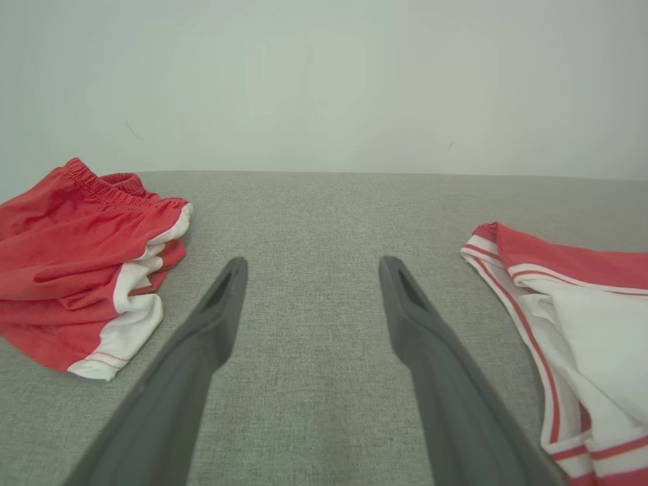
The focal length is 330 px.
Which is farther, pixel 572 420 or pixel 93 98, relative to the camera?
pixel 93 98

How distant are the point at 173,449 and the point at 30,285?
0.185 metres

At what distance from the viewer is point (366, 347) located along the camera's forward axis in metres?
0.203

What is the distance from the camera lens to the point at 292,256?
272 millimetres

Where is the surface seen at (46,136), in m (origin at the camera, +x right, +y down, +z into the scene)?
(-0.511, -0.199, 0.567)

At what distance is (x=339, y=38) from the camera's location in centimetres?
52.5

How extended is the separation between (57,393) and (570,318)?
30.8 cm

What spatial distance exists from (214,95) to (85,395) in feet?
1.689

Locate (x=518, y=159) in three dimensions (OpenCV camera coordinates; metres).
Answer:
(0.374, -0.160, 0.639)

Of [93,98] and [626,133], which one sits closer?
[93,98]

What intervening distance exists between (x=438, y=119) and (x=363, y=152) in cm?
14.3

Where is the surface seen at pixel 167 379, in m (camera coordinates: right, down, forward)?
(-0.032, 0.028, 0.064)

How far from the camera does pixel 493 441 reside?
5.5cm

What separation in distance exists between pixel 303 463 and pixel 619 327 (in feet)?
0.653

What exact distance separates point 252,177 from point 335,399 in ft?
1.060

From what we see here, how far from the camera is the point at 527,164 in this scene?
0.643 metres

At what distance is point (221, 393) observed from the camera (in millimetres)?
177

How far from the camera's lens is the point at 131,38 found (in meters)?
0.505

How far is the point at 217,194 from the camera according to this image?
38.0cm

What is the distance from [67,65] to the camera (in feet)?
1.692

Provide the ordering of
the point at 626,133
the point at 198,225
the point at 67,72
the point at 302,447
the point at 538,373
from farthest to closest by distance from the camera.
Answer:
the point at 626,133, the point at 67,72, the point at 198,225, the point at 538,373, the point at 302,447

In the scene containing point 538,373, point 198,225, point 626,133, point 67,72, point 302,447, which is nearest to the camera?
point 302,447

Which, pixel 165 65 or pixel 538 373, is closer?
pixel 538 373
